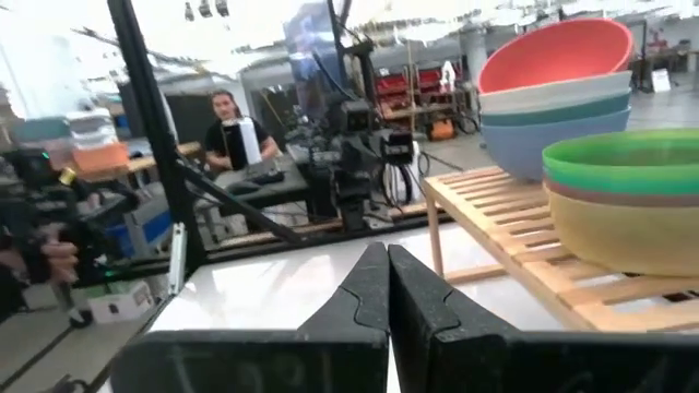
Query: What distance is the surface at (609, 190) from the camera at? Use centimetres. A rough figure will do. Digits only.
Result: 20
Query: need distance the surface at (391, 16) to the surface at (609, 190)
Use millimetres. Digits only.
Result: 4680
